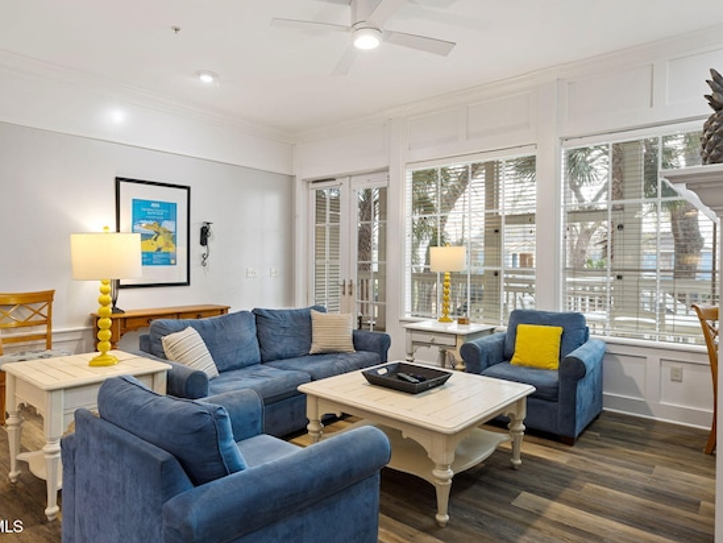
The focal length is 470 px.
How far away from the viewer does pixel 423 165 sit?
197 inches

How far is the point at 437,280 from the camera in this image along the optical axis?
4960mm

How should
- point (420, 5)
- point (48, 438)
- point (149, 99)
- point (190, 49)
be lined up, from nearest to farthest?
1. point (48, 438)
2. point (420, 5)
3. point (190, 49)
4. point (149, 99)

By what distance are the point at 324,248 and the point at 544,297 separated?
2785 millimetres

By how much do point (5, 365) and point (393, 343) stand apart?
11.9ft

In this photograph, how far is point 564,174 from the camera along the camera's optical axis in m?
4.17

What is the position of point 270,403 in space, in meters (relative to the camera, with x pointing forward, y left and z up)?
(3.12, 0.60, -0.88)

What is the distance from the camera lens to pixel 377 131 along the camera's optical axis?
536 centimetres

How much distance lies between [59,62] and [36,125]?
56cm

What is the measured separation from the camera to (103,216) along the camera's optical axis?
14.0 feet

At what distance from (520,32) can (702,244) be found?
204cm

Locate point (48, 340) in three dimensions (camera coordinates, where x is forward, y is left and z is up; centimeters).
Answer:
(377, 256, -56)

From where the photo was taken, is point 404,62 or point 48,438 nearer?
point 48,438

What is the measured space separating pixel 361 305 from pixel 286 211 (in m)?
1.57

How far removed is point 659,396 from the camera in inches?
146

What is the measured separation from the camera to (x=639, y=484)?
2659 mm

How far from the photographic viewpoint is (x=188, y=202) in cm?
493

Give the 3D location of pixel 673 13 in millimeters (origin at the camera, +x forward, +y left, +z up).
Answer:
(3224, -2050, 1696)

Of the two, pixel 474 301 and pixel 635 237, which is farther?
pixel 474 301

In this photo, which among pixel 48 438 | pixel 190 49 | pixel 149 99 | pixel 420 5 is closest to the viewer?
pixel 48 438

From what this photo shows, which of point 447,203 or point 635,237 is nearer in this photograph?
point 635,237

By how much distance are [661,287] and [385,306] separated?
2622 mm

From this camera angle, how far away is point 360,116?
539cm
